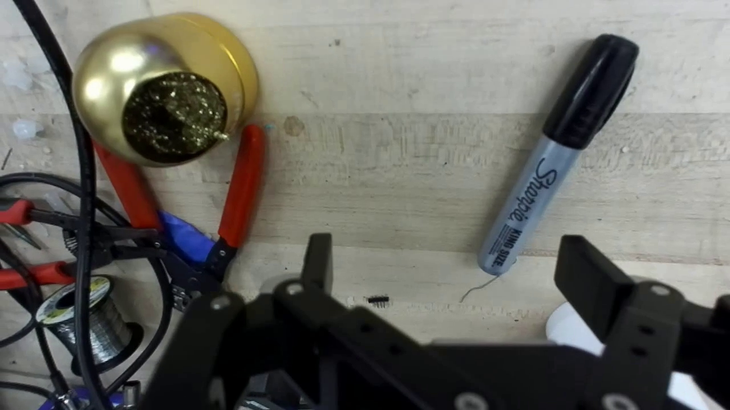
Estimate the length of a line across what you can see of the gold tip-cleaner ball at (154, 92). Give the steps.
Actual span ~ 8.3 cm
Edge pixels: (76, 108), (256, 72)
Apparent span = sqrt((256 - 76)**2 + (108 - 72)**2) = 184 px
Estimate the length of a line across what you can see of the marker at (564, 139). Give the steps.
Actual span ~ 14.1 cm
Edge pixels: (484, 271), (626, 38)
Apparent span = sqrt((626 - 484)**2 + (271 - 38)**2) = 273 px
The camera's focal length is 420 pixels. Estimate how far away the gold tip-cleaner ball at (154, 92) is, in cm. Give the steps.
Distance = focal length * actual span / apparent span = 420 * 8.3 / 184 = 18.9 cm
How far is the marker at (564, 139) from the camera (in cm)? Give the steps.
Distance = focal length * actual span / apparent span = 420 * 14.1 / 273 = 21.7 cm
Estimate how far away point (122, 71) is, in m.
0.174
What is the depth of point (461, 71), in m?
0.212
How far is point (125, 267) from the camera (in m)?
0.325
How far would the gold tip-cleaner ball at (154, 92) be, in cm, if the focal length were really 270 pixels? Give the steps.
Distance = focal length * actual span / apparent span = 270 * 8.3 / 184 = 12.2 cm
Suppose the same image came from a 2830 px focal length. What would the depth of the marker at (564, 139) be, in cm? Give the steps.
Distance = focal length * actual span / apparent span = 2830 * 14.1 / 273 = 146.2 cm
